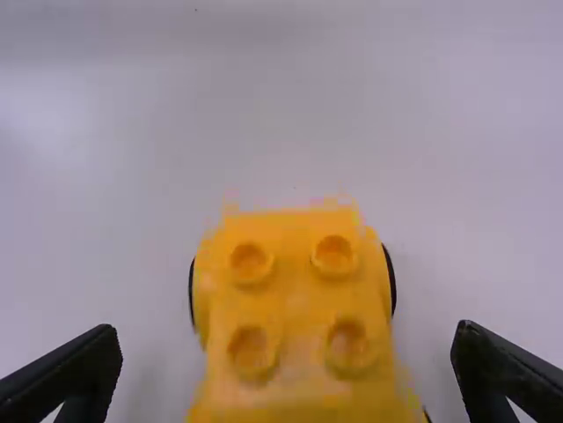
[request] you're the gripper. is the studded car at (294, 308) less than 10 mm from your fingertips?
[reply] no
